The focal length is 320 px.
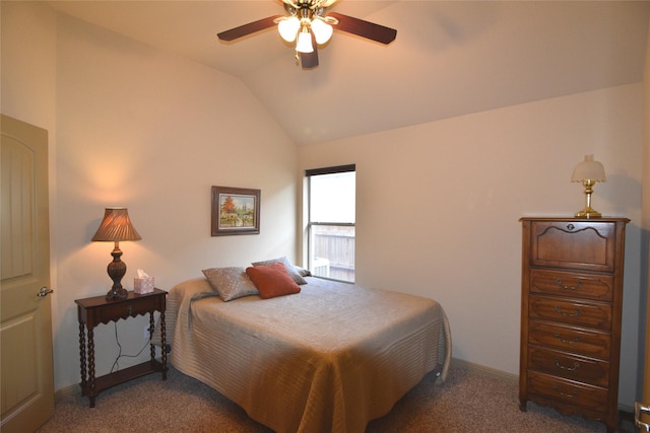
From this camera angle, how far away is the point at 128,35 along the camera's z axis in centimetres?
291

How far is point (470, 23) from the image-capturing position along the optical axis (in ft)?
7.78

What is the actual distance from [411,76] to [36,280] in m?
3.33

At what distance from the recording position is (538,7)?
2.15 meters

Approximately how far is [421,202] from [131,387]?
124 inches

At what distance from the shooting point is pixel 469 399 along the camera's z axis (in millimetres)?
2588

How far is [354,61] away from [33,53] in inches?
97.6

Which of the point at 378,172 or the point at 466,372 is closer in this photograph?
the point at 466,372

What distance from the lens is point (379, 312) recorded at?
2531mm

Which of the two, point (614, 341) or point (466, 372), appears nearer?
point (614, 341)

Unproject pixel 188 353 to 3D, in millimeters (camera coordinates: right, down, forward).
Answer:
(-1140, 1144, 2711)

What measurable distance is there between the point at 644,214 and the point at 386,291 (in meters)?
1.99

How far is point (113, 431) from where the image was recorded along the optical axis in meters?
2.19

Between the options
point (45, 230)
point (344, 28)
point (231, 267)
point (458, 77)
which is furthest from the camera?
point (231, 267)

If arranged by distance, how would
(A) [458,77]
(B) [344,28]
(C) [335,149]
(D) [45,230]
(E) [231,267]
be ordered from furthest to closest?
1. (C) [335,149]
2. (E) [231,267]
3. (A) [458,77]
4. (D) [45,230]
5. (B) [344,28]

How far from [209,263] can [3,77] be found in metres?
2.19

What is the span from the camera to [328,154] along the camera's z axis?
4.20 m

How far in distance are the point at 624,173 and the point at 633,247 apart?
0.55 m

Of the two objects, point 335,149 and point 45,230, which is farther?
point 335,149

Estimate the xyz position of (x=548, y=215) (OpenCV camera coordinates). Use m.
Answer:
(1.85, -0.01, 2.69)

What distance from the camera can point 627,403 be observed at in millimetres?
2400

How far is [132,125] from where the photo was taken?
2.97 m

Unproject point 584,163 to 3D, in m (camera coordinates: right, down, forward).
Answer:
(1.81, -0.37, 2.26)
